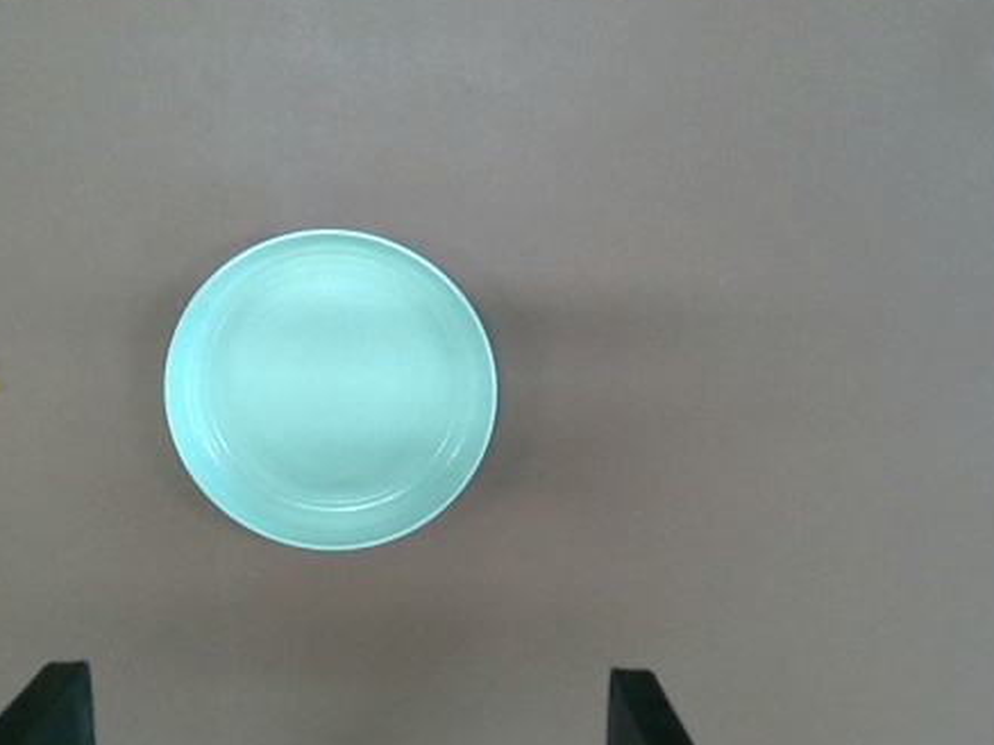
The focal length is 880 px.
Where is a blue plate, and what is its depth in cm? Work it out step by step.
Location: (332, 371)
Opposite edges: (166, 389), (495, 389)
Span in the image = 495 - 166 = 329 px
True span ~ 19.8 cm
Depth = focal length * true span / span in the image = 880 * 19.8 / 329 = 53.0 cm
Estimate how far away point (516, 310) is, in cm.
54.4
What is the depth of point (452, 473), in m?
0.549
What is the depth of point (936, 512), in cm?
58.4
